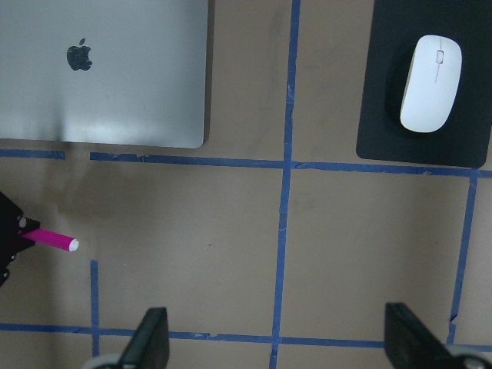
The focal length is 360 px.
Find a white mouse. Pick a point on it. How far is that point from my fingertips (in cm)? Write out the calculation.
Where the fingertips would meet: at (273, 313), depth ~ 16.0 cm
White mouse: at (433, 80), depth ~ 41.1 cm
Ahead = object depth - fingertip depth = 41.1 - 16.0 = 25.1 cm
Right of the fingertips ~ 20.2 cm
Down from the fingertips ~ -17.8 cm
Distance = sqrt(ahead**2 + right**2 + down**2) = sqrt(25.1**2 + 20.2**2 + (-17.8)**2) = 36.8 cm
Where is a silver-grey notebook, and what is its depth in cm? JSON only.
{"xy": [96, 71], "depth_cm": 43.1}
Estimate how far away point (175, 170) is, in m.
0.455
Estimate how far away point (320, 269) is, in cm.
47.3
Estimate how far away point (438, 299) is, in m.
0.478
